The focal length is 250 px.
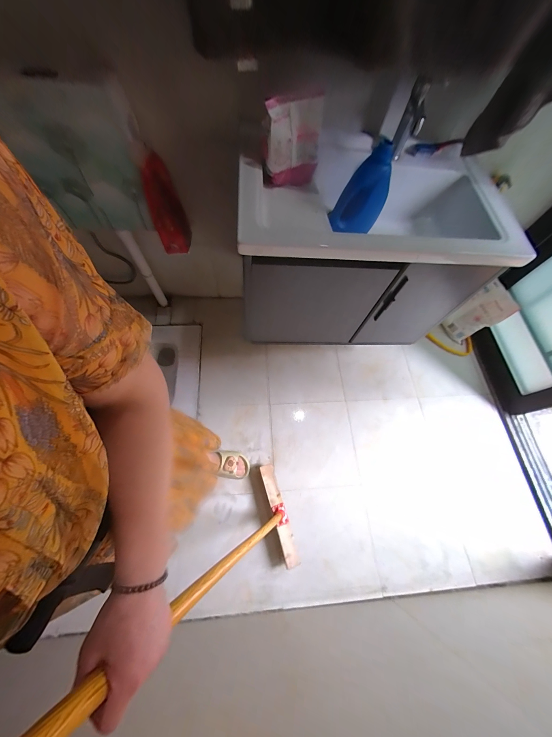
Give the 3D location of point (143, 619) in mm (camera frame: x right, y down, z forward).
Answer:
(-136, 256, 258)

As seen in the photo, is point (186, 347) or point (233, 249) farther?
point (186, 347)

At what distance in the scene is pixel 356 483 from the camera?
3.741 ft

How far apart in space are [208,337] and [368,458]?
3.445 ft

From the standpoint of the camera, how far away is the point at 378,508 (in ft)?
3.643

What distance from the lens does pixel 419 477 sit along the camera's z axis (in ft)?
3.961

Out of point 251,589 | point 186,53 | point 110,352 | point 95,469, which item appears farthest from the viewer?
point 251,589

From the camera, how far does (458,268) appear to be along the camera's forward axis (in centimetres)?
71.8

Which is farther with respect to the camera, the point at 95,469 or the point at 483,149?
the point at 483,149

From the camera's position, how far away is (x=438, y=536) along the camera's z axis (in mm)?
1100

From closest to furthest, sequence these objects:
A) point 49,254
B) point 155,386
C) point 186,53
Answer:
1. point 49,254
2. point 155,386
3. point 186,53

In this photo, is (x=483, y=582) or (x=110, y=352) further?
(x=483, y=582)

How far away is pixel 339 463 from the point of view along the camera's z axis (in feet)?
3.880

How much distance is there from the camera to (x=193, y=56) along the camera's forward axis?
613 millimetres

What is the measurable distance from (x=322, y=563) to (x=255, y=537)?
0.555 metres

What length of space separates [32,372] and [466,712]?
0.953m

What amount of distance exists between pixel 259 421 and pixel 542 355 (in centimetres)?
135.6

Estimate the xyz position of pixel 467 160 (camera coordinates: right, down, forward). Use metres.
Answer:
(0.654, -0.709, 0.860)

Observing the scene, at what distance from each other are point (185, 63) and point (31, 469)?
3.161 ft

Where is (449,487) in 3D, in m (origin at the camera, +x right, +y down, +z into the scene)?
(0.834, 0.571, 1.213)

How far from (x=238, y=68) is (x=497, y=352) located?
1.603 meters

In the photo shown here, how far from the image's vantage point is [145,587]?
10.73 inches

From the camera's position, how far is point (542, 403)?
3.900 feet
